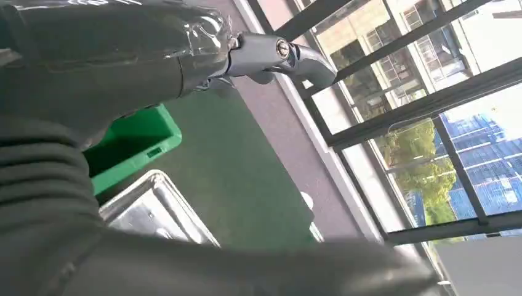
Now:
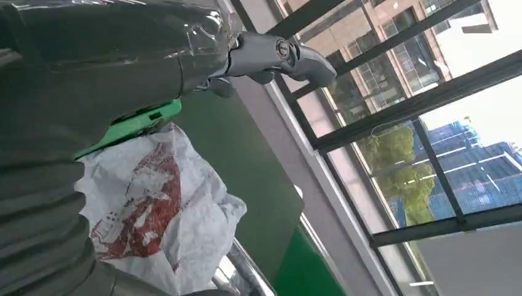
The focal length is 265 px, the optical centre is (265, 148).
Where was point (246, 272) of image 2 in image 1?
out of view
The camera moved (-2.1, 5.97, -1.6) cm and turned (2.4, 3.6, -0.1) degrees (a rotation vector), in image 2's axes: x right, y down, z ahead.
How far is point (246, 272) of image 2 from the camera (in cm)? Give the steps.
Match in image 1: out of view, so can't triangulate
Estimated depth ≈ 38.9 cm
